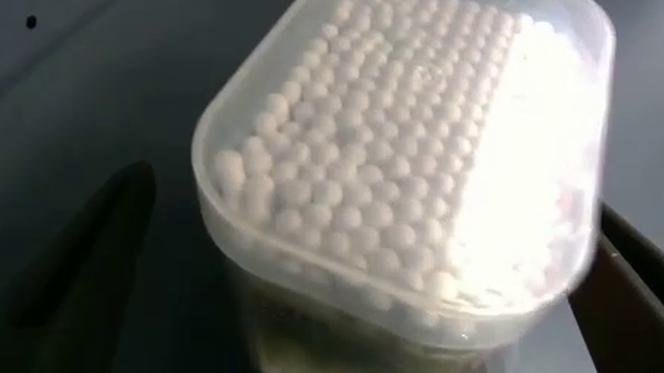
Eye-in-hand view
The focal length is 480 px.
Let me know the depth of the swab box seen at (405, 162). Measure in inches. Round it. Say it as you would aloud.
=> three inches
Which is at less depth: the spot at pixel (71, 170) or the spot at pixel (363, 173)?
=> the spot at pixel (363, 173)
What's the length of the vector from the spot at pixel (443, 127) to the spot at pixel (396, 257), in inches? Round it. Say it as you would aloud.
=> one inch
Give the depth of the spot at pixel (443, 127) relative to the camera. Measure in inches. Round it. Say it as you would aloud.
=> three inches
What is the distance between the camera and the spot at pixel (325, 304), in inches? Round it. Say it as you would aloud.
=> three inches
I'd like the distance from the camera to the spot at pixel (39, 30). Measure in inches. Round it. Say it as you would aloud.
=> eight inches
